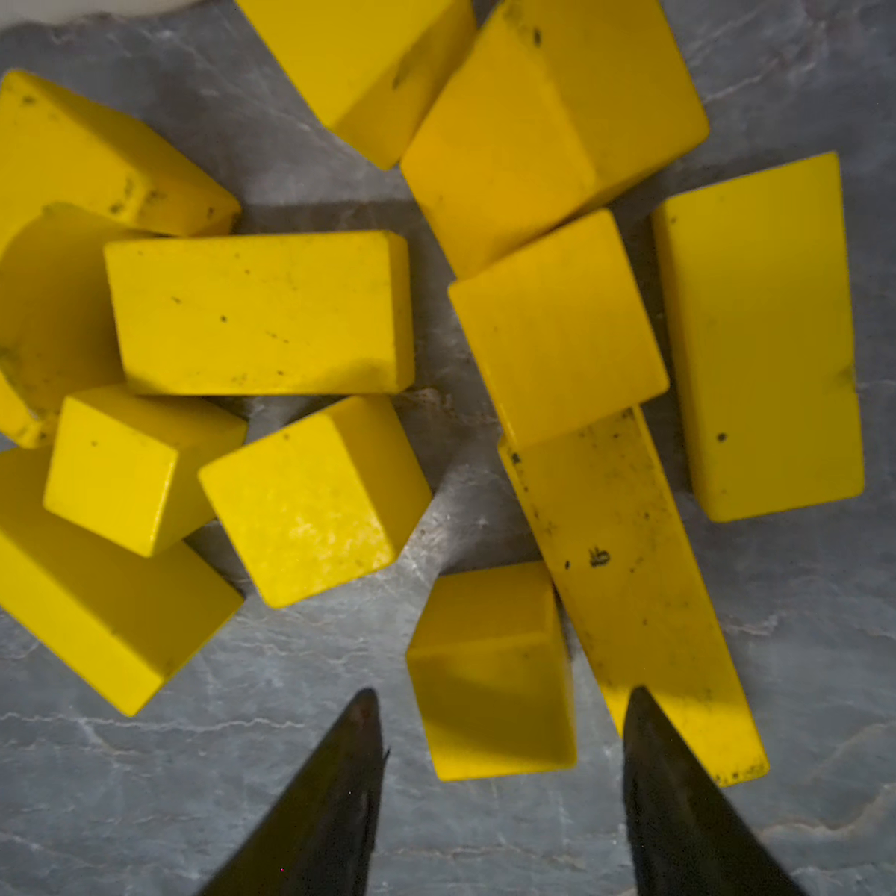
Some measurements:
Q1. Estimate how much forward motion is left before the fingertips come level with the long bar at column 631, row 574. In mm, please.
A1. 22 mm.

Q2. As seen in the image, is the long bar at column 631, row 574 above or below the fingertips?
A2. Above.

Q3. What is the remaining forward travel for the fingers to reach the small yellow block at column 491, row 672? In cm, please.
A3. 0.7 cm.

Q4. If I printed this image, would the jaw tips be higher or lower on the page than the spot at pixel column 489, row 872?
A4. Higher.

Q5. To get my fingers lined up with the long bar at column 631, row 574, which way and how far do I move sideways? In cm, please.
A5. 2.8 cm to the right.

